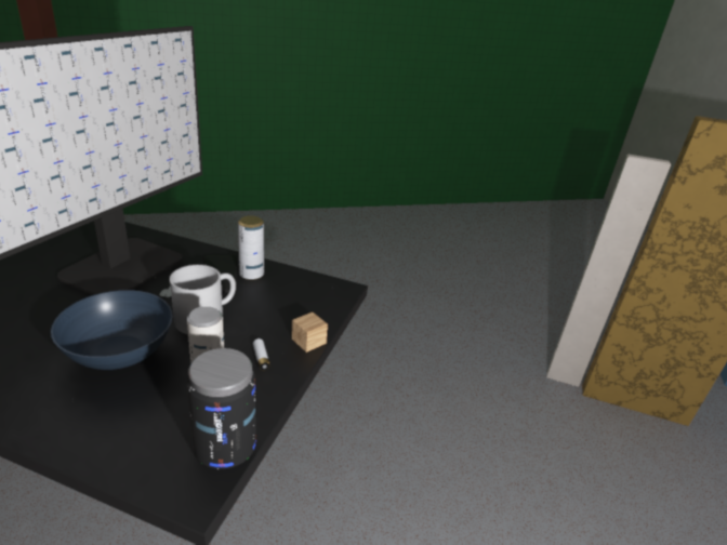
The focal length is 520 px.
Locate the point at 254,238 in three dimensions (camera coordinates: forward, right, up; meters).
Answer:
(1.087, -0.228, 0.071)

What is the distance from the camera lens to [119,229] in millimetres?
1094

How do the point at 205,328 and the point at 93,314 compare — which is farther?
the point at 93,314

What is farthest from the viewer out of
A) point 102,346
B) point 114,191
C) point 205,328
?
point 114,191

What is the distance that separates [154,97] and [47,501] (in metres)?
1.370

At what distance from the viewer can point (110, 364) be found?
2.652 ft

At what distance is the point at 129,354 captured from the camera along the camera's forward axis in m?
0.805

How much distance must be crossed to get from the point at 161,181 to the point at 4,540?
1238mm

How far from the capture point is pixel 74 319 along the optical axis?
89.1 cm

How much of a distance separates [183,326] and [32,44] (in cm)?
52.0

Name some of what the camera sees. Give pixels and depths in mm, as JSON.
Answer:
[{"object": "battery", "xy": [261, 355], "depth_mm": 903}, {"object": "mug", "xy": [197, 297], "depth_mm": 919}, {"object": "bowl", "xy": [113, 329], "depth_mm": 934}, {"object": "jar", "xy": [222, 408], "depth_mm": 654}]

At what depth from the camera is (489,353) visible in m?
2.536

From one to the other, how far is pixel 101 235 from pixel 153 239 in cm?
18.8

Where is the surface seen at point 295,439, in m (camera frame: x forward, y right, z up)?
(1.962, -0.255, -0.630)

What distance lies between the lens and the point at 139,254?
1.166 m

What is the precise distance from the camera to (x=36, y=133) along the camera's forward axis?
0.854 metres

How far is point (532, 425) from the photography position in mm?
2158
